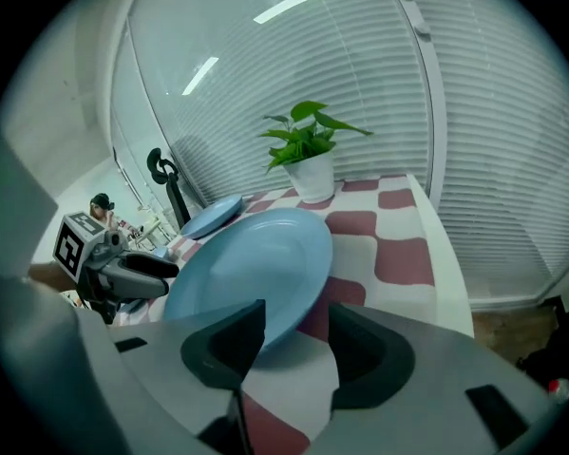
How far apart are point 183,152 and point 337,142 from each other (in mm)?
802

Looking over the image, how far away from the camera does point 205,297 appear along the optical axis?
189mm

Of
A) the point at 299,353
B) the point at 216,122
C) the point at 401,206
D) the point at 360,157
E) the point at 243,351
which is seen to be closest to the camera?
the point at 243,351

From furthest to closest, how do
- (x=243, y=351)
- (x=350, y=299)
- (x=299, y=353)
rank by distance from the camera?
(x=350, y=299) > (x=299, y=353) > (x=243, y=351)

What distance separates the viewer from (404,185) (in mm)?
229

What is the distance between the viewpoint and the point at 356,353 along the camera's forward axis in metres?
0.053

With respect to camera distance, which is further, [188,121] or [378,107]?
[188,121]

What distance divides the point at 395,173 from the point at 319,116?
0.231 metres

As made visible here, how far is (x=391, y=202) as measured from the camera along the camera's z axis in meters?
0.204

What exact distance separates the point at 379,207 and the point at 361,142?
20.9cm

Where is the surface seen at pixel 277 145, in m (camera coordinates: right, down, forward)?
(-0.023, -0.260, 0.421)

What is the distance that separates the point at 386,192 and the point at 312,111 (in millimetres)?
228

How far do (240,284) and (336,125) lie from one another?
285mm

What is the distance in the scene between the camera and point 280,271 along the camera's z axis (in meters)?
0.182

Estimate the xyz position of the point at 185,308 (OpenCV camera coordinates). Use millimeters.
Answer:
(-144, 115, 168)

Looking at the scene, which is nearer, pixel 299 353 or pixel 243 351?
pixel 243 351

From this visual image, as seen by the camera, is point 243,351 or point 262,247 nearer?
point 243,351

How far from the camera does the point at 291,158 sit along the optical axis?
0.804ft

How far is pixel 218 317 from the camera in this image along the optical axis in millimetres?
65

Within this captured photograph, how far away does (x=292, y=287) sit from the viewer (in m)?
0.154

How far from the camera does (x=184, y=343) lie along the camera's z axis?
0.039 meters

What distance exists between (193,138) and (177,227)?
0.879 m

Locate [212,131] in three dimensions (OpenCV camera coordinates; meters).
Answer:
(-0.299, -0.393, 0.494)
